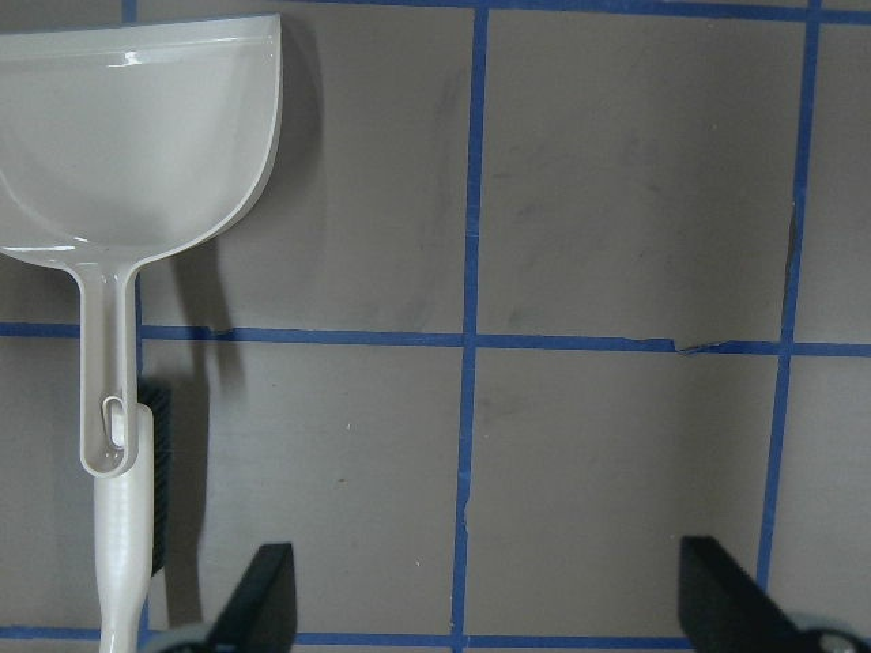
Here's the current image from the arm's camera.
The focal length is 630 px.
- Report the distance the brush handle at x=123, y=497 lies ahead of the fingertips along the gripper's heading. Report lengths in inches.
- 9.4 in
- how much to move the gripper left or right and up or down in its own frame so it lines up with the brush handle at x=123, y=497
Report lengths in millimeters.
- 219 mm left / 77 mm down
